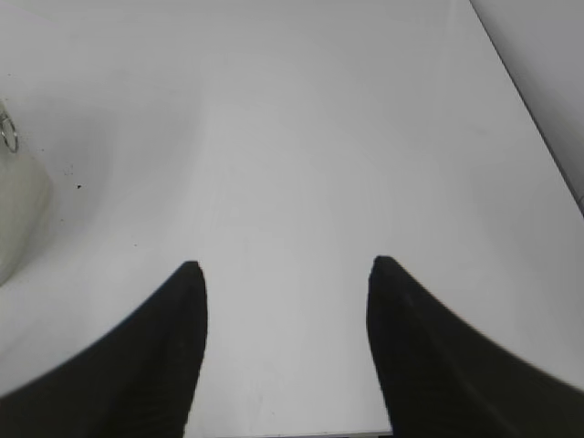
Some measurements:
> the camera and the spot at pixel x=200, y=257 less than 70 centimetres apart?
Yes.
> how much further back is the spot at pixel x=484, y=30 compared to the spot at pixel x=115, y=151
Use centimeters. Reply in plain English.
That's about 12.2 centimetres.
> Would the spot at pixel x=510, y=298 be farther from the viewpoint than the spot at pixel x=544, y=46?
No.
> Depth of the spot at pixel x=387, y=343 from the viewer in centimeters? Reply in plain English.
The camera is 10.4 centimetres from the spot at pixel x=387, y=343.
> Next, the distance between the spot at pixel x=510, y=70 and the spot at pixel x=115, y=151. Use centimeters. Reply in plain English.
Looks like 47.9 centimetres.
